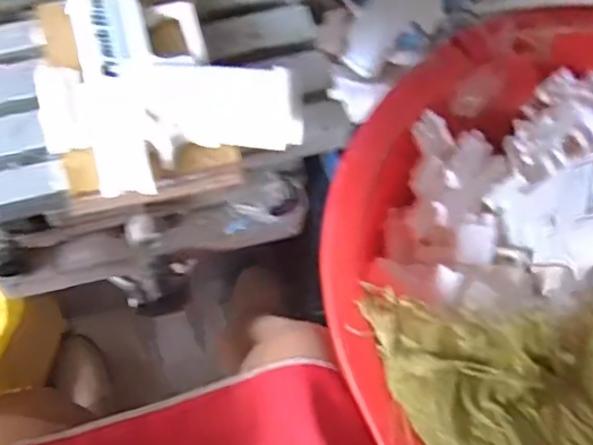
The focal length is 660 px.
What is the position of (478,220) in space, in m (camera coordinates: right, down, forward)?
(0.184, -0.001, 0.715)

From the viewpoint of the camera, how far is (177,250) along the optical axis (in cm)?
40.3

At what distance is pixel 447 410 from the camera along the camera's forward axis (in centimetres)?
49.4

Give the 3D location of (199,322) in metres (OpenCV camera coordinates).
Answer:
(-0.164, 0.168, 1.092)

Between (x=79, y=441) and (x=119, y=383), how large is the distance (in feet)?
1.531

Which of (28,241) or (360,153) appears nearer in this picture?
(28,241)

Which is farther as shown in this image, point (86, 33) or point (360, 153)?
point (360, 153)

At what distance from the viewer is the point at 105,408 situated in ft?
3.258

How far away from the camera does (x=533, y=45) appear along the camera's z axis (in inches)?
29.16

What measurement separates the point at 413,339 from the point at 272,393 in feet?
0.460

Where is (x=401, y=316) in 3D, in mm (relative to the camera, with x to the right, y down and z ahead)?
(86, 80, 567)

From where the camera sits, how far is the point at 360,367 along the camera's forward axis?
572 mm

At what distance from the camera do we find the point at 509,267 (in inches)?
27.11

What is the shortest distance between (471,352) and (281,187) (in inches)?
9.98

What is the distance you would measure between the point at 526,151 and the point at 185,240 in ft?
1.559

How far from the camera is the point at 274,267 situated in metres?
1.002

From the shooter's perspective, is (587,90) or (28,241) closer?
(28,241)

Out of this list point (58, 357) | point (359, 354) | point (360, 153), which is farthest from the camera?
point (58, 357)

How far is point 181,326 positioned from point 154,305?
71.7 cm

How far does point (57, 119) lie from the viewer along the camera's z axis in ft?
1.075

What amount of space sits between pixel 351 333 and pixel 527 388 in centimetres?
14.6

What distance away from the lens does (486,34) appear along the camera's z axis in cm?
73.8

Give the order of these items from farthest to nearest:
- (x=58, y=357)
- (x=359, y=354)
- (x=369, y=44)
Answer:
1. (x=58, y=357)
2. (x=369, y=44)
3. (x=359, y=354)
